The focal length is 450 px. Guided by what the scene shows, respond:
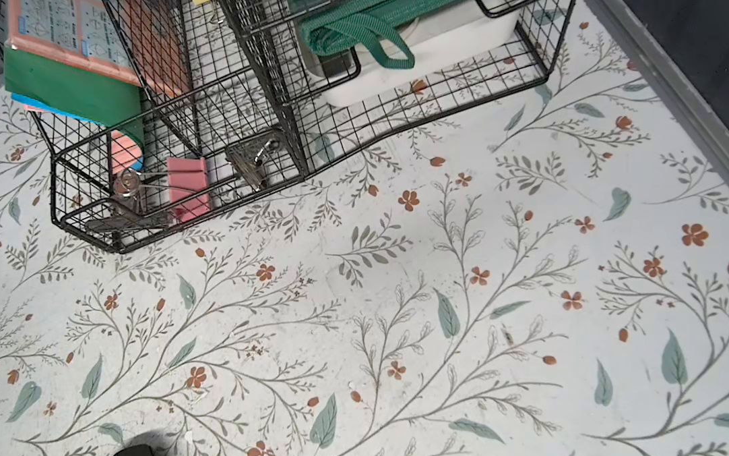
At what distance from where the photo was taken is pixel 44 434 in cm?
35.2

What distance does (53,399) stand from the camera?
36.3cm

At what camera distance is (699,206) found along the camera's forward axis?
0.33 m

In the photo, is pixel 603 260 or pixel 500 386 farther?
pixel 603 260

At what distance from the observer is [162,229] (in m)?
0.40

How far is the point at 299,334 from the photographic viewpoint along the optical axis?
347 mm

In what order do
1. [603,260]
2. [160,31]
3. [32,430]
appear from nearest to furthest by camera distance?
[603,260] < [32,430] < [160,31]

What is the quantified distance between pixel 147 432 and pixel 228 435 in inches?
2.60

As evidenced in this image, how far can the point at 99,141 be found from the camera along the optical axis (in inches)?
18.04

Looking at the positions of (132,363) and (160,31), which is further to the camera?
(160,31)

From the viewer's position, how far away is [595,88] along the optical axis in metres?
0.38

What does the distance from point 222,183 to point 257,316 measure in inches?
4.41

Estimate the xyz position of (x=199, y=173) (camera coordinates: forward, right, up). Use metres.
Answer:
(0.409, -0.150, 0.046)

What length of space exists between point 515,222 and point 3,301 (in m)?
0.46

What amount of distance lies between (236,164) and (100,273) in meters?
0.16

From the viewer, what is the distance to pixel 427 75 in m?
0.42

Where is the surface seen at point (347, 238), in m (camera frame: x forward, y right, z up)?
(0.372, -0.014, -0.008)

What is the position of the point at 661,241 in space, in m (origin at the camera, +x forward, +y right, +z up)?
(0.326, 0.211, -0.009)

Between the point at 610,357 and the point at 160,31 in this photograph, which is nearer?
the point at 610,357

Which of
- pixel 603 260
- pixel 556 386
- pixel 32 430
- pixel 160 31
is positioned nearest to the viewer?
pixel 556 386

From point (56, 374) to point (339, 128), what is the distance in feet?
1.01

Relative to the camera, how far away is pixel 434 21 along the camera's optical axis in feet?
1.10

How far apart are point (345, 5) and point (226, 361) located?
0.842ft
